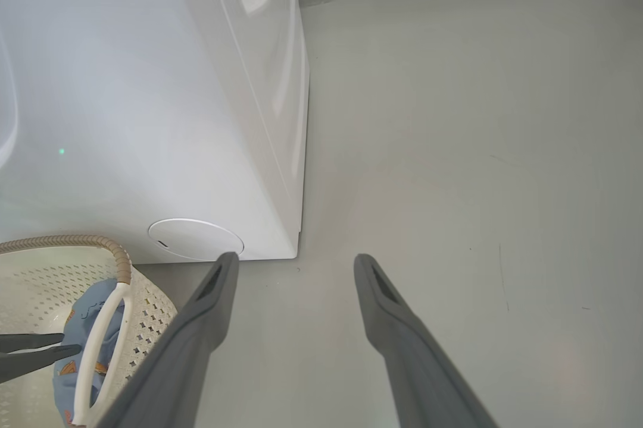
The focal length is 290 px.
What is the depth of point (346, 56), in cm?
55.2
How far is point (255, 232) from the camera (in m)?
0.29
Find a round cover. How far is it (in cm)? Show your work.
Location: (196, 239)
Edge pixels: (148, 236), (243, 245)
Apparent size = √((243 − 148)² + (245 − 236)²) = 95 px
Physical size ≈ 10.2 cm
Distance = focal length × physical size ÷ apparent size = 290 × 10.2 ÷ 95 = 31.1 cm
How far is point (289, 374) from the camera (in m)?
0.30
